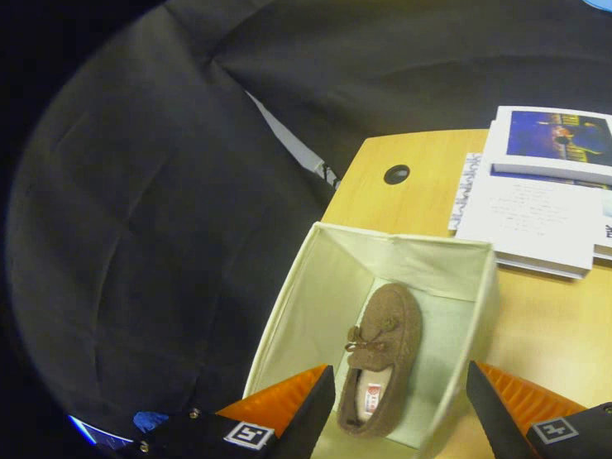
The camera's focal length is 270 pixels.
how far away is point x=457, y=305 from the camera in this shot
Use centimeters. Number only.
28.5
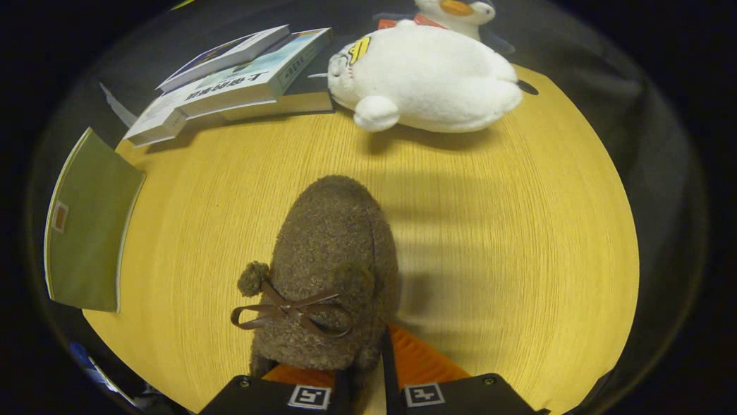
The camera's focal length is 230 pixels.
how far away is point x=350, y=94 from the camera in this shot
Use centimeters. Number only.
19.4
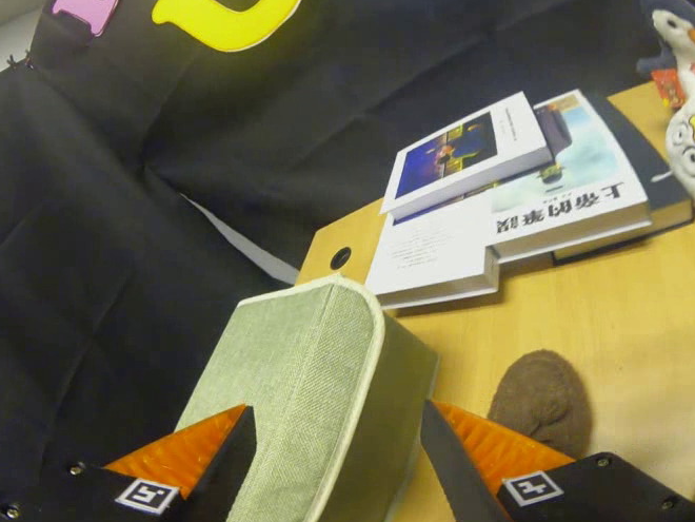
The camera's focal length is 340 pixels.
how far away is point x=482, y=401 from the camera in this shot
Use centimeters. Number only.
27.9
